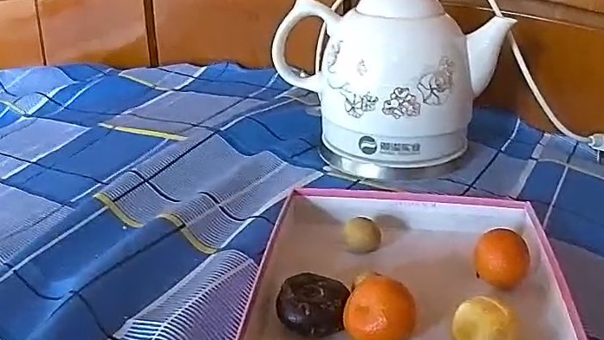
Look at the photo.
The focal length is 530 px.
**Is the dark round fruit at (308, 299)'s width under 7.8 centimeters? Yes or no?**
Yes

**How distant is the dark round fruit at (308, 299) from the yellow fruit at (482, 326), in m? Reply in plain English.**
In the real scene, the yellow fruit at (482, 326) and the dark round fruit at (308, 299) are separated by 0.100 meters, point to point.

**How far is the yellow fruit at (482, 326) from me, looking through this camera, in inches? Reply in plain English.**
The yellow fruit at (482, 326) is at a depth of 11.4 inches.

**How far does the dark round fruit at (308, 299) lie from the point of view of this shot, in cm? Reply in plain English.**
The dark round fruit at (308, 299) has a depth from the camera of 30.7 centimeters.

